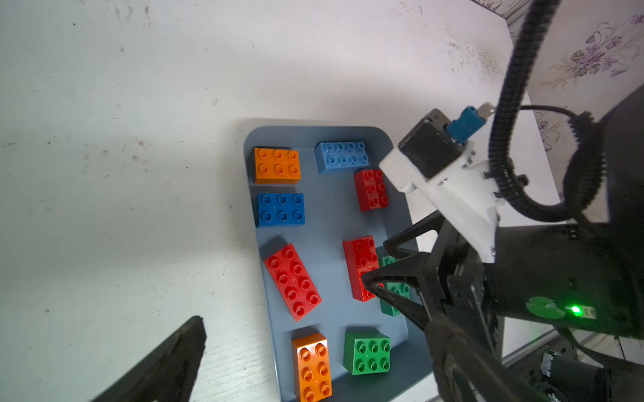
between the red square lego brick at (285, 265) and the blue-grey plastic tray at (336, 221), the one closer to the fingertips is the red square lego brick.
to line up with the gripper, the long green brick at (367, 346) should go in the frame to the left.
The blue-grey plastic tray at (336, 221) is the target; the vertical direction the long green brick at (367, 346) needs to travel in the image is up.
